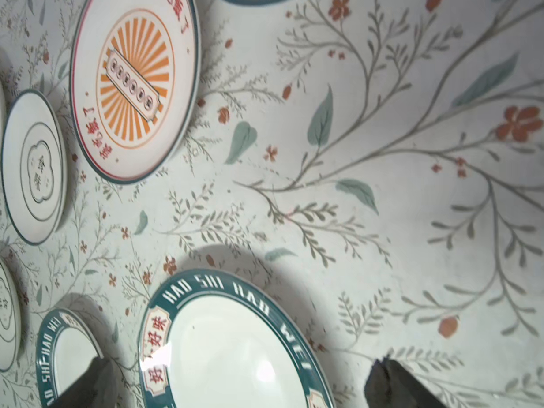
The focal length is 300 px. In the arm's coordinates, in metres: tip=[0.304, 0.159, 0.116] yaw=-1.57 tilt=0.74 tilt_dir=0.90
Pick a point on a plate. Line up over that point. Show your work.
Plate: at (229, 363)
Spot straight below the gripper: (344, 293)
Offset right in the picture ≈ -0.088 m
Offset up in the picture ≈ -0.067 m
Picture right, in the arm's axes = (cos(yaw), sin(yaw)) = (cos(-1.57), sin(-1.57)) = (0.001, -1.000)
Picture up, in the arm's axes = (-sin(yaw), cos(yaw)) = (1.000, 0.001)
Move = offset right * picture right + offset up * picture up = -0.088 * (0.001, -1.000) + (-0.067) * (1.000, 0.001) = (-0.067, 0.088) m
Target = tip + move = (0.304, 0.159) + (-0.067, 0.088) = (0.237, 0.247) m
Distance to move = sqrt((-0.067)^2 + 0.088^2) = 0.111 m
Lined up to begin with (within 0.02 m)? 0.111 >= 0.02, so no
